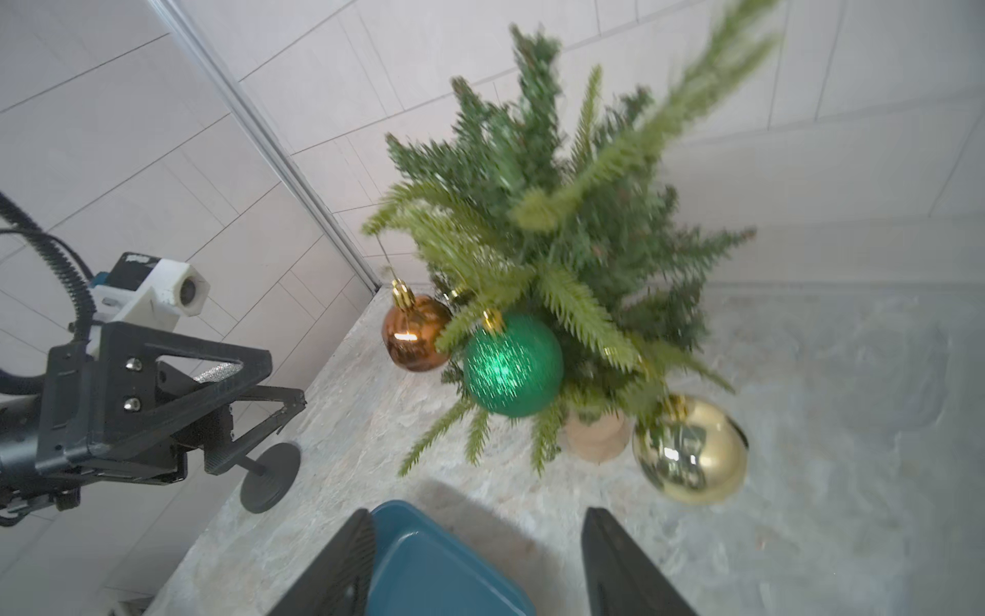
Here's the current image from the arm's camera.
Q: Explaining to a person looking back at the camera: is the glittery green ball at (x=512, y=365) on their left or right relative to the pale gold ball at (x=690, y=450)?
A: Right
Q: Suppose two copies of the pale gold ball at (x=690, y=450) slid sideways at the same speed in opposite directions. Which way, right or left, is the one that exits the photo last going?
A: Left
